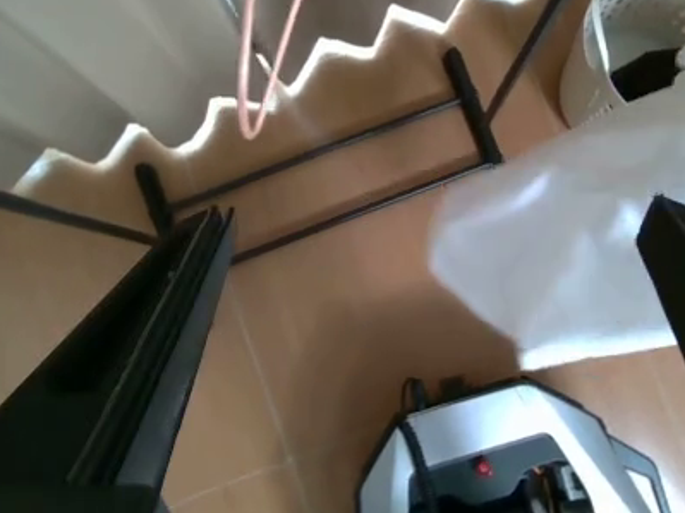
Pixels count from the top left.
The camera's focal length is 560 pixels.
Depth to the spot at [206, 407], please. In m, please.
It's roughly 1.27 meters from the lens.
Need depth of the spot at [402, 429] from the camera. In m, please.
It's roughly 0.98 meters from the lens.
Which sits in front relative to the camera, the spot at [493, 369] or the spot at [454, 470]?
The closer one is the spot at [454, 470].
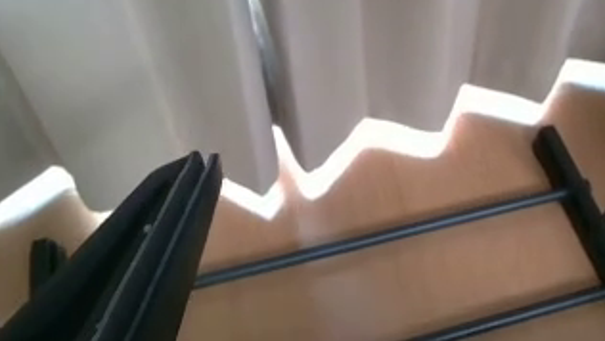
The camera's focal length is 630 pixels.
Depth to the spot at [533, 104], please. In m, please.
It's roughly 1.01 meters from the lens.
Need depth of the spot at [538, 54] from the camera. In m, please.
It's roughly 0.91 meters from the lens.
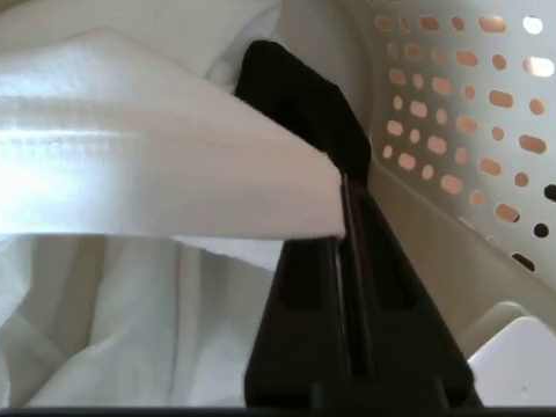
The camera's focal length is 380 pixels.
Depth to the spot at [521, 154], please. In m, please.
It's roughly 0.31 meters from the lens.
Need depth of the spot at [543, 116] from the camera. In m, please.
It's roughly 0.28 meters from the lens.
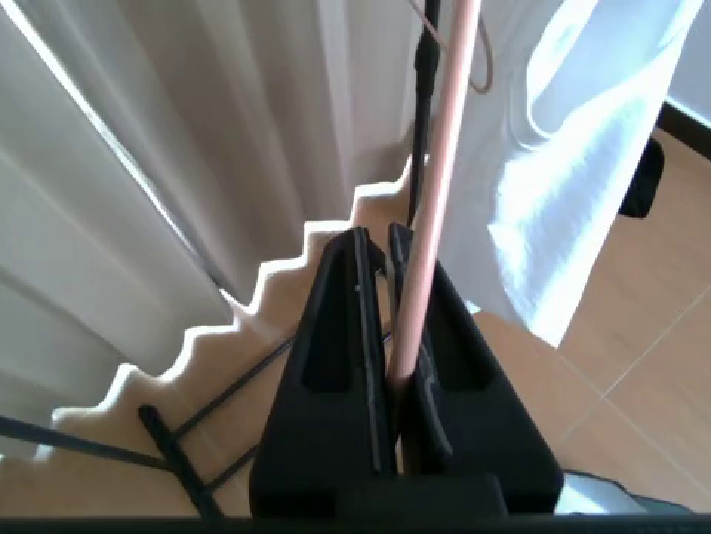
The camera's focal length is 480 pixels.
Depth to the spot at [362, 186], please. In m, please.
It's roughly 1.47 meters from the lens.
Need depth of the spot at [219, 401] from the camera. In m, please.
It's roughly 1.26 meters from the lens.
